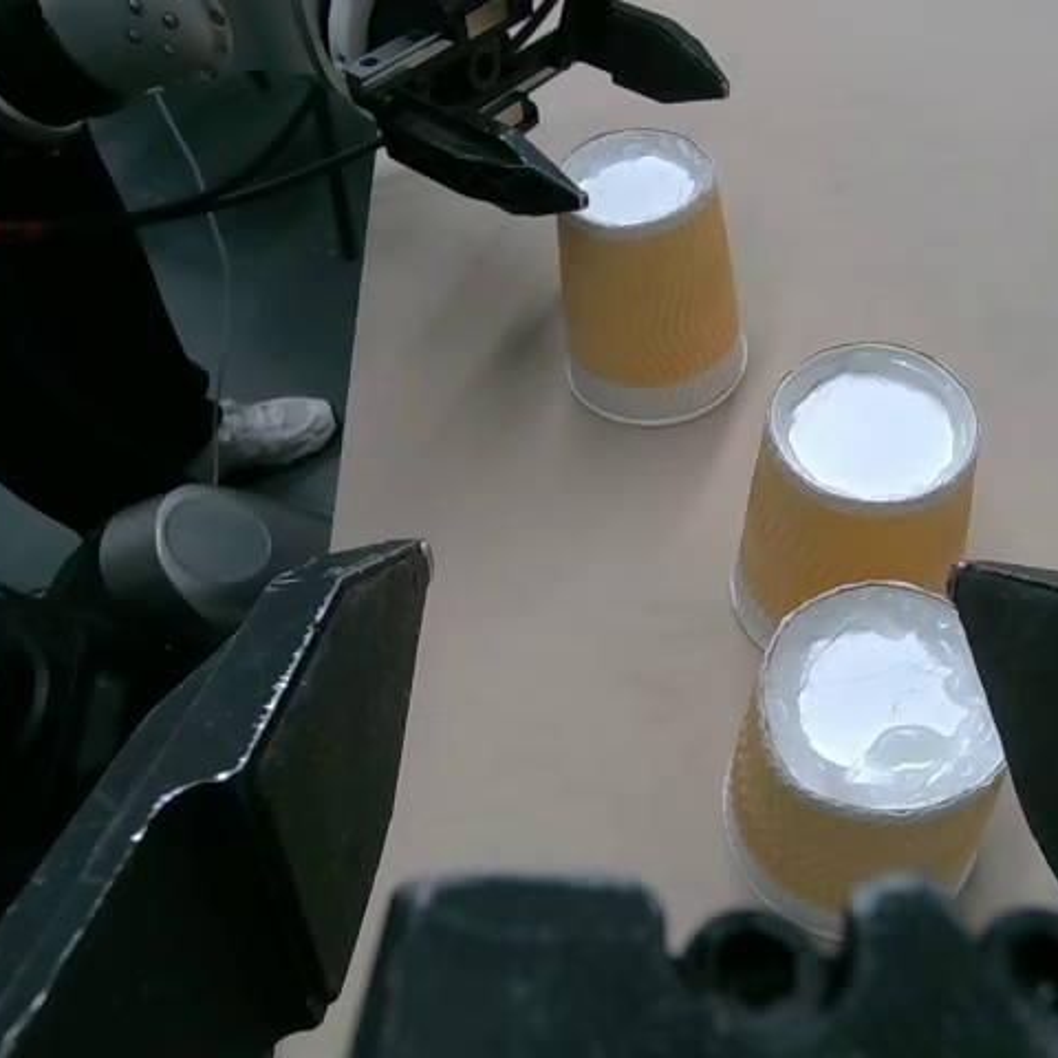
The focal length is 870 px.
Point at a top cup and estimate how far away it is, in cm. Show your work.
Pixel: (865, 472)
Edge pixels: (754, 480), (966, 525)
Size in pixels = √((966 − 754)² + (525 − 480)²) = 217 px
Physical size ≈ 5.4 cm
Depth = focal length × physical size ÷ size in pixels = 870 × 5.4 ÷ 217 = 21.6 cm
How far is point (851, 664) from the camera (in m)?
0.18
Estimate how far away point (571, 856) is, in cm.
24.3
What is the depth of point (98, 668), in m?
0.38
